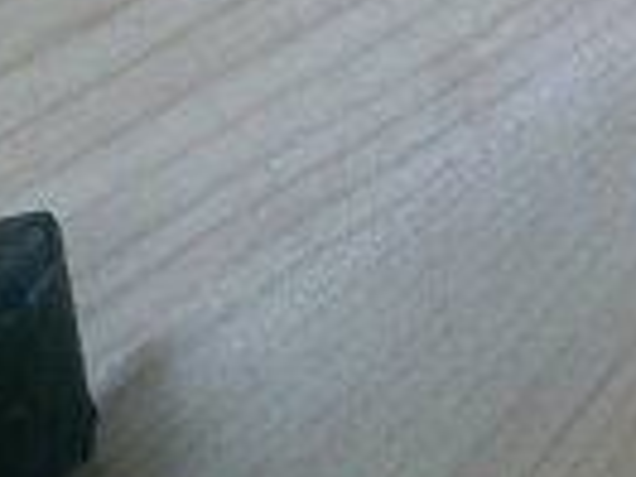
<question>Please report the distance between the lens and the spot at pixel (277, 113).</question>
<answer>10.9 centimetres</answer>
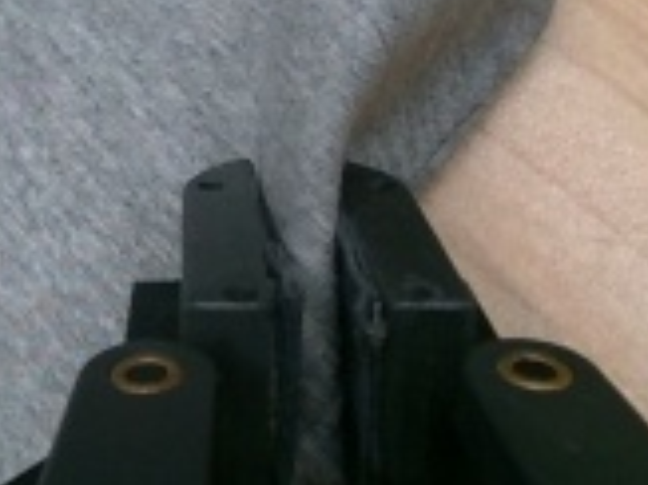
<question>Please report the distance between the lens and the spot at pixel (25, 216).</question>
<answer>9.7 centimetres</answer>
